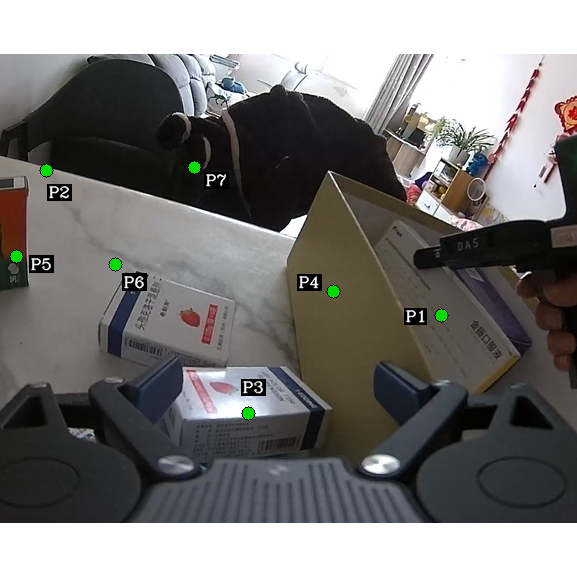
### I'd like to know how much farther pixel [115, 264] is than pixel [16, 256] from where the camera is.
Roughly 8.9 cm

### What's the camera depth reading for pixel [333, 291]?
Roughly 24.8 cm

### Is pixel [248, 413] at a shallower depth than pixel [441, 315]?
Yes

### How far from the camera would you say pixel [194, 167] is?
Roughly 75.8 cm

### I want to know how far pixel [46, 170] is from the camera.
Roughly 34.1 cm

